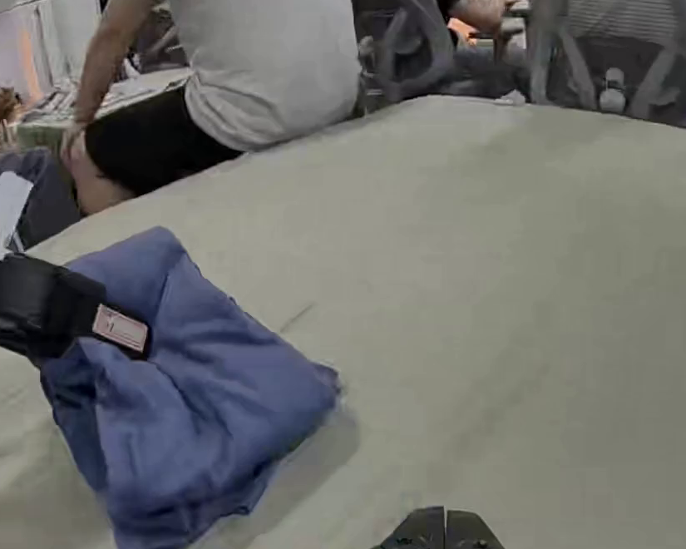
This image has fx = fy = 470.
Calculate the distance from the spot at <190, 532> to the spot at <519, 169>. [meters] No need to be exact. roughly 0.57 m
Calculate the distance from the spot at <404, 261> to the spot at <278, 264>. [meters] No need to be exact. roughly 0.13 m
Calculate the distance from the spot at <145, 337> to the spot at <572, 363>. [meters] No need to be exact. roughly 0.28 m
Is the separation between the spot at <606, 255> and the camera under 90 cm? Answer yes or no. Yes
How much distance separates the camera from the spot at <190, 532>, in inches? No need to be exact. Looks like 9 in.
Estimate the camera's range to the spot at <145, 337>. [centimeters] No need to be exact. Looks like 29 cm.
